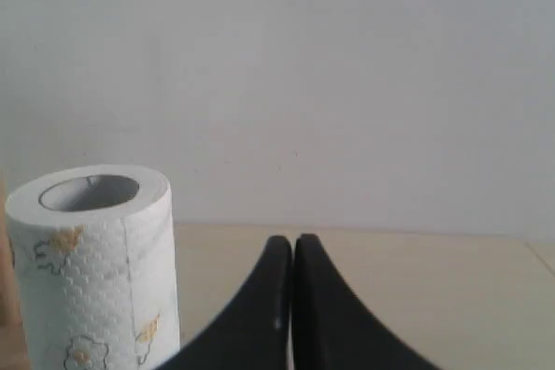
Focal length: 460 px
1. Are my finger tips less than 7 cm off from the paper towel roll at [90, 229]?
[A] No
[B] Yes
[A]
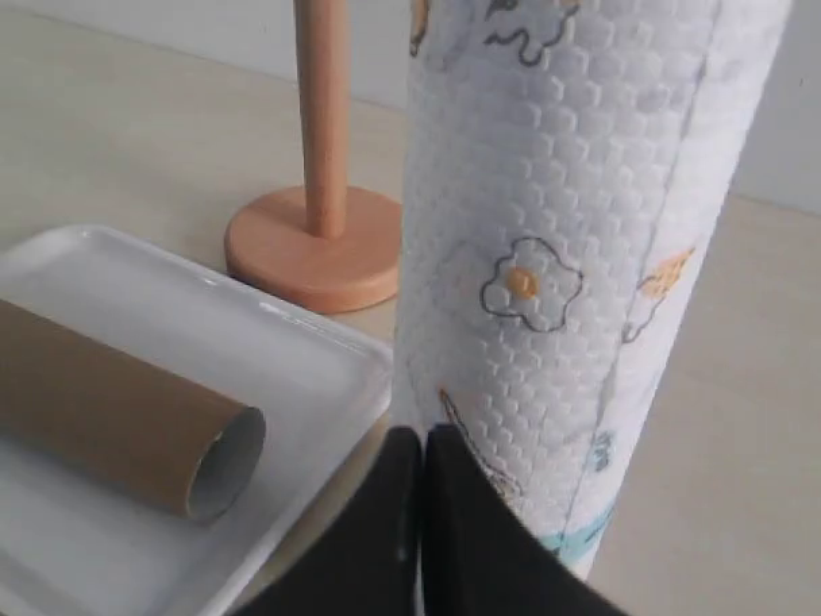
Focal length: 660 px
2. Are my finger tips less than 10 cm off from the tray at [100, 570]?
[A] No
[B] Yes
[A]
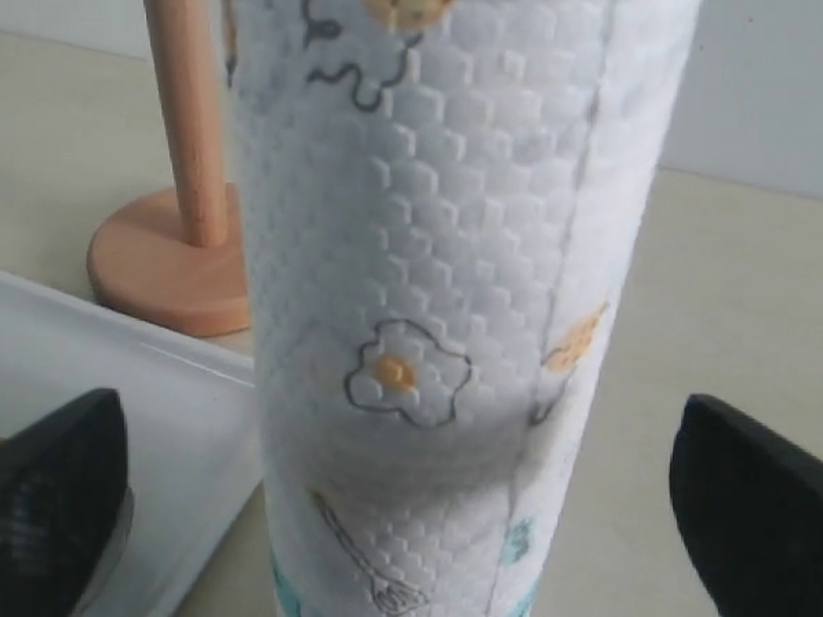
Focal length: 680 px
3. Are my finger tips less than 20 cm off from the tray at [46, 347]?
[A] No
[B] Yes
[A]
